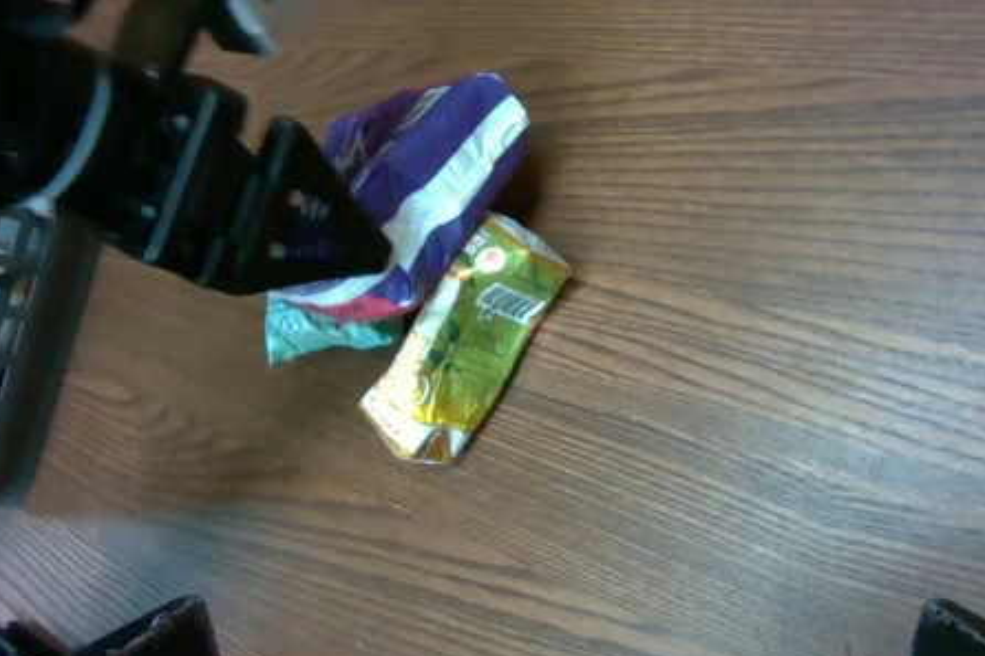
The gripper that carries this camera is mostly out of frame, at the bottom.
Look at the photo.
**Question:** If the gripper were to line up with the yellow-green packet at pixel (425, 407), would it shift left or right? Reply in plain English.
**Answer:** Looks like left.

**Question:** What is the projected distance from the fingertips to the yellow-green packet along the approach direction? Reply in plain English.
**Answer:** 256 mm ahead.

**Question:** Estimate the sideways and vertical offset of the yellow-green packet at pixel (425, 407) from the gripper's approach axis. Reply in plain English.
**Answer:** Go 71 mm to the left and 98 mm down.

